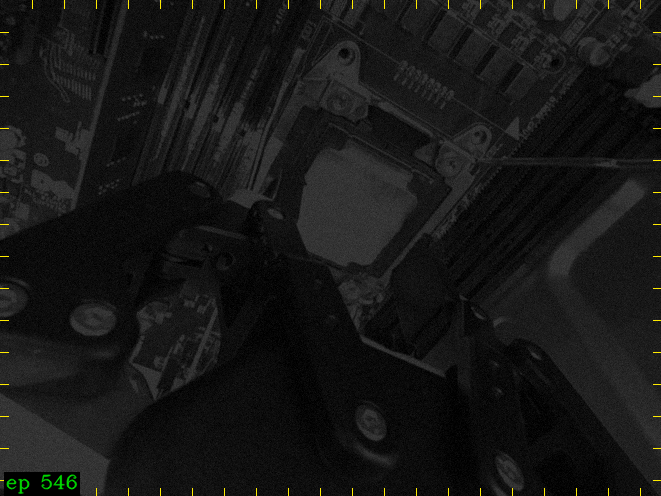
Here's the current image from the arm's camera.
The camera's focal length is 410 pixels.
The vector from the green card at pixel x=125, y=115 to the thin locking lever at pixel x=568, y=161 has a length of 0.130 m.
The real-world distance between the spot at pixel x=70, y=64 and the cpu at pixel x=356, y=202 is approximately 0.108 m.
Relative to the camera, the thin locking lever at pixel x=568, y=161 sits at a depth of 0.114 m.
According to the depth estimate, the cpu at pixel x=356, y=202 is 0.155 m from the camera.
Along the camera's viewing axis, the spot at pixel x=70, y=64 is 0.134 m out.
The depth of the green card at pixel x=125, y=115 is 0.123 m.
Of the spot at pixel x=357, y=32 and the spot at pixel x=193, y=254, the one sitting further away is the spot at pixel x=357, y=32.
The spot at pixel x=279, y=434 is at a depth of 0.060 m.
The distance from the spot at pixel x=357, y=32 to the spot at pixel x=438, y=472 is 0.123 m.
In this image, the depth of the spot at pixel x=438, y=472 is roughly 0.067 m.
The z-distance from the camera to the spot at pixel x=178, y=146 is 0.149 m.
